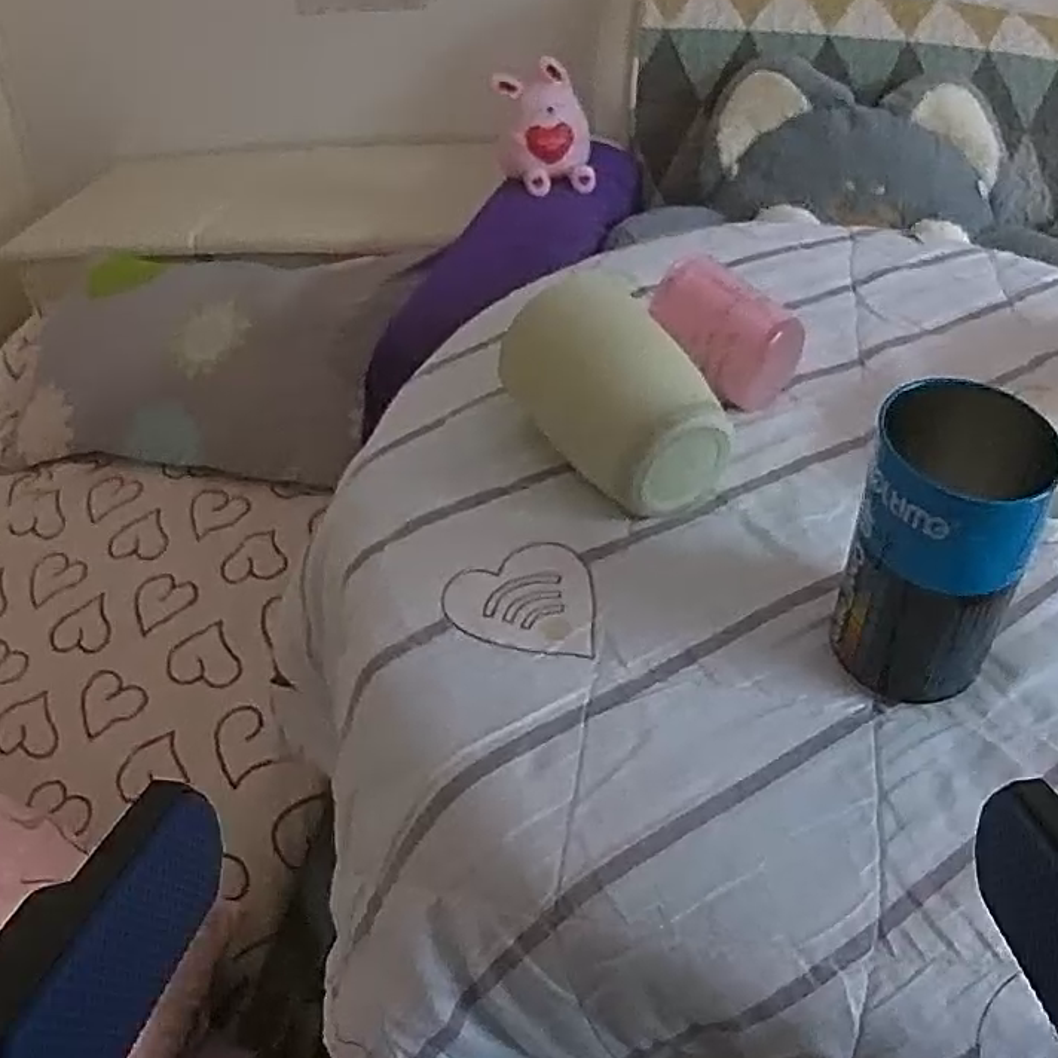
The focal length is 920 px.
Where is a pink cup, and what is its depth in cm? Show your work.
Position in the image: (733, 329)
Edge pixels: (669, 270), (785, 386)
Size in pixels = √((785 - 669)² + (386 - 270)²) = 164 px
True size ≈ 8.5 cm
Distance = focal length × true size / size in pixels = 920 × 8.5 / 164 = 47.7 cm
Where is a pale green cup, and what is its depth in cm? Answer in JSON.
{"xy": [612, 394], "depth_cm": 39.0}
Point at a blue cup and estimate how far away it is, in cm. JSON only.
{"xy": [941, 559], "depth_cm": 28.1}
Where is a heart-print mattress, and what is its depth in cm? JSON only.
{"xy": [64, 618], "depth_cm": 95.1}
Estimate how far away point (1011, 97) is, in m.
1.03
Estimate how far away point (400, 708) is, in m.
0.35
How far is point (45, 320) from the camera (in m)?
1.24
